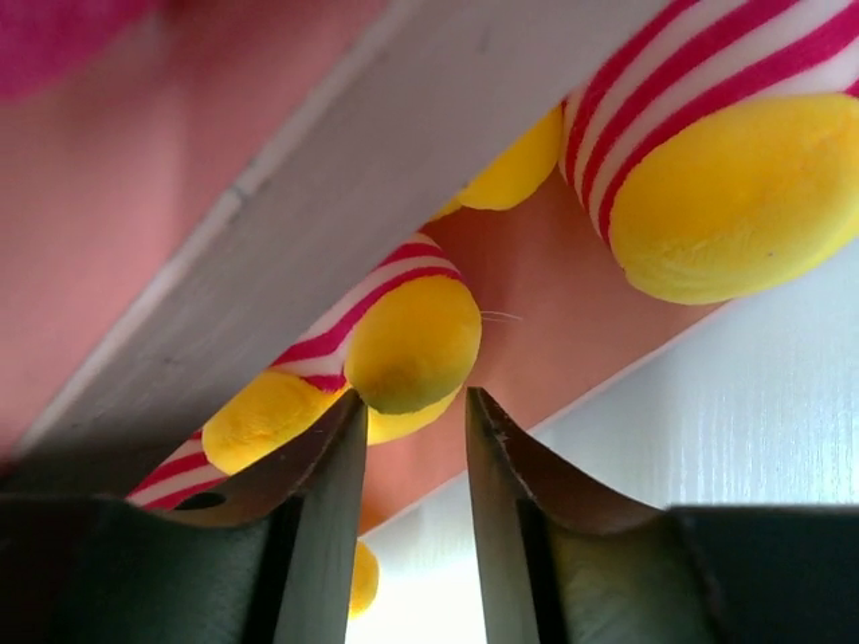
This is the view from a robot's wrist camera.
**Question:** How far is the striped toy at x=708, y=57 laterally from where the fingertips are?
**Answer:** right: 2.2 inches

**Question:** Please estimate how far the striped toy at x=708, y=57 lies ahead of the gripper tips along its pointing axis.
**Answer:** 0.9 inches

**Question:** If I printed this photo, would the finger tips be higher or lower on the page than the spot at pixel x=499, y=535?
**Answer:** higher

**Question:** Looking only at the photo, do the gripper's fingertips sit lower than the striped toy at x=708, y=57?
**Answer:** yes

